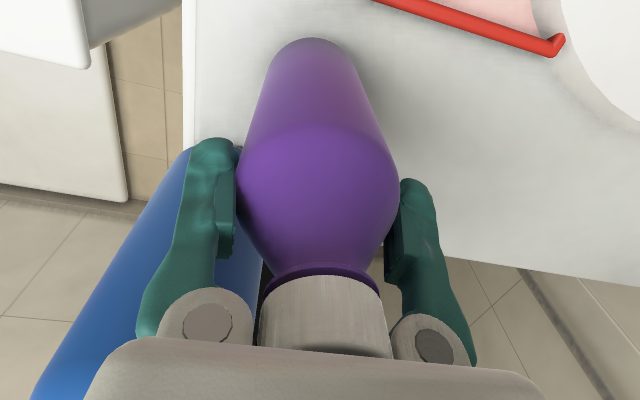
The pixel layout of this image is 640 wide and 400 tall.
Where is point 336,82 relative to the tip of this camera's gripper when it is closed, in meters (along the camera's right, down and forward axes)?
(0.009, -0.041, 0.002)

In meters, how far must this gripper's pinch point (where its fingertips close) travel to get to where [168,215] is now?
0.09

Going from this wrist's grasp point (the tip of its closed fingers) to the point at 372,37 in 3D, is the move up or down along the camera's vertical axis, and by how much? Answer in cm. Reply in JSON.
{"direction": "up", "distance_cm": 9.2}

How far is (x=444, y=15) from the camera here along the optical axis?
0.560 feet

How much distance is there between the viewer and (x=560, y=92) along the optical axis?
21.4 centimetres

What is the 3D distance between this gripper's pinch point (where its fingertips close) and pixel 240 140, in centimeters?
12.5

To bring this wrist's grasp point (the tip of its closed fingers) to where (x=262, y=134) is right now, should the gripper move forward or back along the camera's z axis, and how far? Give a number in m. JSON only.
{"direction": "back", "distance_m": 0.025}

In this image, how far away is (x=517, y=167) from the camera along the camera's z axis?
25.3cm

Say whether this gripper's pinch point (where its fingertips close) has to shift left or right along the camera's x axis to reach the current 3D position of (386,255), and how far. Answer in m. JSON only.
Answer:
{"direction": "right", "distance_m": 0.025}

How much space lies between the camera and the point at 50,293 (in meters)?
1.08

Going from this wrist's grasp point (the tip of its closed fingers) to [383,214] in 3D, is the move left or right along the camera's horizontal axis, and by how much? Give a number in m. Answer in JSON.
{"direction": "right", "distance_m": 0.021}

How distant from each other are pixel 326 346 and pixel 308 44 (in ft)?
0.52

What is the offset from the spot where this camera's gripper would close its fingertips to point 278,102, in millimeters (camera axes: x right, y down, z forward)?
(-13, -29, -10)

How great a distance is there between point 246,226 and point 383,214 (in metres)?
0.04

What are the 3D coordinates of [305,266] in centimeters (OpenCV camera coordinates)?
(-0.3, 1.5, 7.0)

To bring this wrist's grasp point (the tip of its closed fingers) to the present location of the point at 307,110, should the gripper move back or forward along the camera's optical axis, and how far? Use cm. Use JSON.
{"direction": "back", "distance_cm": 2.3}

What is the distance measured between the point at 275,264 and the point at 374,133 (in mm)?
53

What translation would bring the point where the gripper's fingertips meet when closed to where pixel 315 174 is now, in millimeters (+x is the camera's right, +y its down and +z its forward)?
(1, 0, -38)

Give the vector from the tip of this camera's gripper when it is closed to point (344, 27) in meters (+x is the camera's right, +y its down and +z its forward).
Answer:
(0.017, -0.096, 0.061)

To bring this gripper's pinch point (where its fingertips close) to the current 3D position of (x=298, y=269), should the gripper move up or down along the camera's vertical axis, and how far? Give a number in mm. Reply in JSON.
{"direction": "down", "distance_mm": 23}
